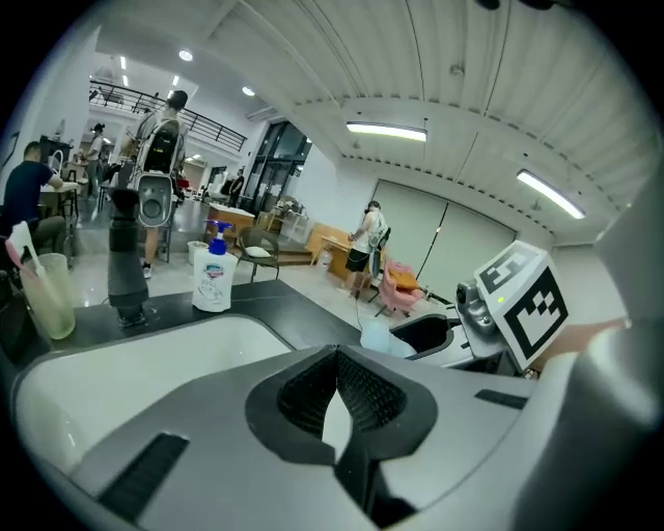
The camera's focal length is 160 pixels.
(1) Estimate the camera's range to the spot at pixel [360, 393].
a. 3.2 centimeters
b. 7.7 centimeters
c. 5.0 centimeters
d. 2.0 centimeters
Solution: b
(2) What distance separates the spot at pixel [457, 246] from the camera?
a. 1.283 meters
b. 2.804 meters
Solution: b
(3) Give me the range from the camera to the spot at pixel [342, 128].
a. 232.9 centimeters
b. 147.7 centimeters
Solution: a
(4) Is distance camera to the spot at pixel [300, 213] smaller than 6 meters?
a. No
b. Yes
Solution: b
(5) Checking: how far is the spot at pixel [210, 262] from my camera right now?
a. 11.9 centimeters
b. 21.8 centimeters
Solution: b
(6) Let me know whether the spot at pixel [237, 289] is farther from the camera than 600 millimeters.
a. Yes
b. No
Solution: b
